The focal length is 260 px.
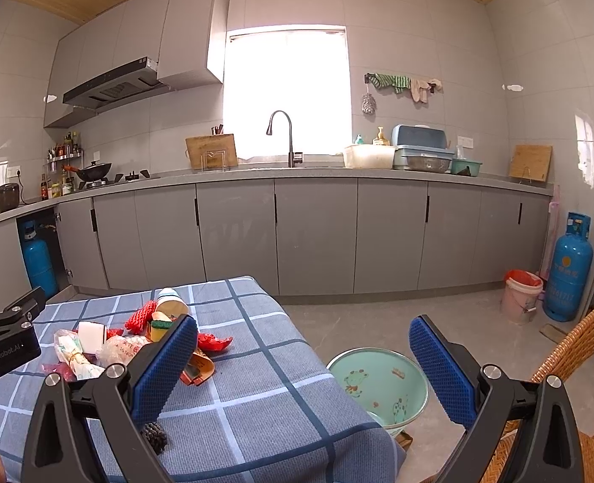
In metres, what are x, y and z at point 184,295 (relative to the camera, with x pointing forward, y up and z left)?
(0.602, -0.135, 0.282)

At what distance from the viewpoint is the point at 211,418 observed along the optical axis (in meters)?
0.267

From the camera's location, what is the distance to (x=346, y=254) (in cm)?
138.9

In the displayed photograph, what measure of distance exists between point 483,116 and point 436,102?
506 mm

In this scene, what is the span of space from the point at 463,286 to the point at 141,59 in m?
2.563

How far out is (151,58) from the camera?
124.9 cm

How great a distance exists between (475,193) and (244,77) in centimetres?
175.8

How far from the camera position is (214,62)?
4.594 feet

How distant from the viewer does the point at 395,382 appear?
1.692 feet

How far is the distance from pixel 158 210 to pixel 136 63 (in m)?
1.016

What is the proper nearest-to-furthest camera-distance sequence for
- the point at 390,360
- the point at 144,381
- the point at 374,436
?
1. the point at 144,381
2. the point at 374,436
3. the point at 390,360

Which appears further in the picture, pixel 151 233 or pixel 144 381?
pixel 151 233

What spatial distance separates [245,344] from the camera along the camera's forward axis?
0.433 metres

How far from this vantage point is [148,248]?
55.04 inches

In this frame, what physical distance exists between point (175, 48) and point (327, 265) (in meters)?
1.719

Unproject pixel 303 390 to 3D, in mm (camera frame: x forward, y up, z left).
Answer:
(323, -207, -8)

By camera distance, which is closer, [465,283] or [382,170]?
[382,170]

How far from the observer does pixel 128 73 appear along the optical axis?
46.08 inches

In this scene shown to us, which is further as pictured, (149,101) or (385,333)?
(149,101)

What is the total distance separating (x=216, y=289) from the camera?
64.1cm

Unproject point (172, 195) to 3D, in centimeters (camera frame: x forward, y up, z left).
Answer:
(130.9, 25.5, 68.4)

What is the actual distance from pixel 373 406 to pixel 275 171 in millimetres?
1089

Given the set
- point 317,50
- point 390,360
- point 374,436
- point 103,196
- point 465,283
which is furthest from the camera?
point 317,50
